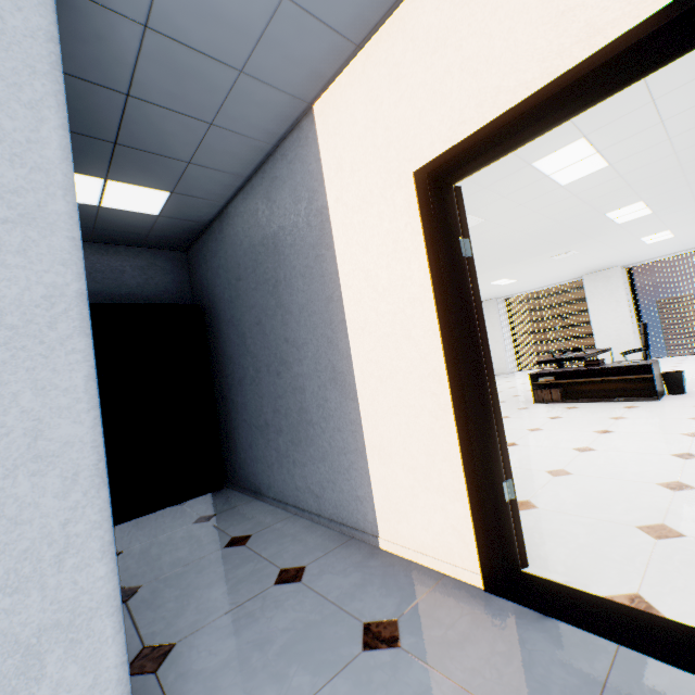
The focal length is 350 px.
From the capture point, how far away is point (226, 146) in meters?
2.68

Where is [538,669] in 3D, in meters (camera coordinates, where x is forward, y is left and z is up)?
(1.25, -0.68, -1.15)

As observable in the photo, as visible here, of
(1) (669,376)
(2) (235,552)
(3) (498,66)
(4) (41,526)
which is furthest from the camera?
(1) (669,376)

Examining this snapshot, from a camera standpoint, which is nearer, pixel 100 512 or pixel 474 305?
pixel 100 512

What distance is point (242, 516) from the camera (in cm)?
312

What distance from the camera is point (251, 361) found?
3.42 m

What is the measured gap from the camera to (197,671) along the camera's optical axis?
1.47 m

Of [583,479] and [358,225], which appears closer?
[358,225]

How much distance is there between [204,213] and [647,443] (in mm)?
5018

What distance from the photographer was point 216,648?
1.58 meters

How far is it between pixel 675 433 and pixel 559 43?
395 centimetres

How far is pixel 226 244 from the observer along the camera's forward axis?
144 inches

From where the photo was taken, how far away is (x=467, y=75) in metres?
1.58

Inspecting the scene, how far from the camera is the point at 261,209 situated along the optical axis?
3.06 metres

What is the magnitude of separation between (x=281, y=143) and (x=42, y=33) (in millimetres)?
1877

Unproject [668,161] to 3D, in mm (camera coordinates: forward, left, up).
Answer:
(4102, -3788, 2198)

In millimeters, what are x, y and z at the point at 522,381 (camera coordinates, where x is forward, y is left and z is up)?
(10172, -5134, -1001)

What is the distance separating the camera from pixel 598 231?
662cm

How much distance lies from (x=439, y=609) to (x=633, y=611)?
78 cm

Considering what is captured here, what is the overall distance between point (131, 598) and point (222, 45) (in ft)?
10.5

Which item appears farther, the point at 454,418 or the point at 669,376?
the point at 669,376

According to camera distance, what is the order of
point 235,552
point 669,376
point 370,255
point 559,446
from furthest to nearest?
point 669,376, point 559,446, point 235,552, point 370,255

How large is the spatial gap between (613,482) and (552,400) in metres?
3.92
